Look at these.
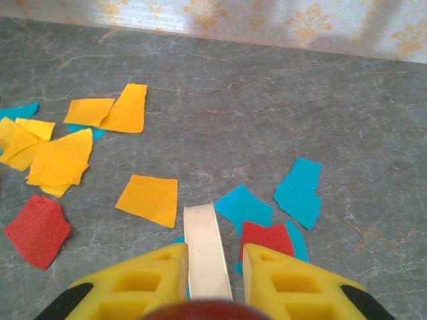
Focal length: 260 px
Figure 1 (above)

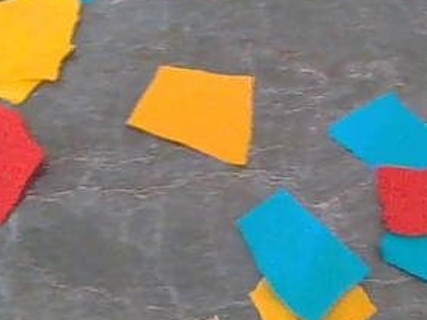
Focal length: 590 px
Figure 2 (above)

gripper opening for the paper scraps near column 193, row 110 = 59 millimeters
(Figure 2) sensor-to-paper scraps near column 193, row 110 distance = 295 millimeters
